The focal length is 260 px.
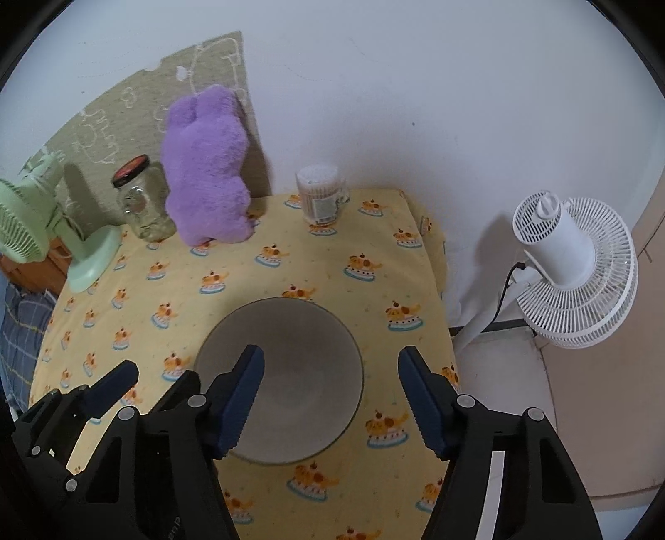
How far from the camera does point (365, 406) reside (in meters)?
0.214

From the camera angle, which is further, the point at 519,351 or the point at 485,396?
the point at 519,351

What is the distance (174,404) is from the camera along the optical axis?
4.08 inches

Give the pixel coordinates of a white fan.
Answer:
(578, 270)

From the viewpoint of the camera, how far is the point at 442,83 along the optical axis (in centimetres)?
24.8

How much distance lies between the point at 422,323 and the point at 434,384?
18.2 centimetres

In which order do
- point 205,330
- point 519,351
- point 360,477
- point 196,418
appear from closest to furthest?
point 196,418 < point 360,477 < point 205,330 < point 519,351

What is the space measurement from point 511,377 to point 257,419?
1.110 metres

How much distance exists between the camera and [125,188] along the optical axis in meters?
0.268

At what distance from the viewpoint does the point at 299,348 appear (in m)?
0.197

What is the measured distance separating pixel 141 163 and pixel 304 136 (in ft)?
0.815

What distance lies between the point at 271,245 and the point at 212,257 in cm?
8.7

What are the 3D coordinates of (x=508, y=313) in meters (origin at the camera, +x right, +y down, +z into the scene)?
(0.730, 0.117, 0.862)

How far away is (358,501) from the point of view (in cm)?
16.1

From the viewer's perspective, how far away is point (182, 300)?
0.292 metres

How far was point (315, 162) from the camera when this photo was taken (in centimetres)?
36.6

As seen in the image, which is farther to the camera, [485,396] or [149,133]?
[485,396]

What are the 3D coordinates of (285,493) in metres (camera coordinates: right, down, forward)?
(-0.039, 0.184, 0.168)
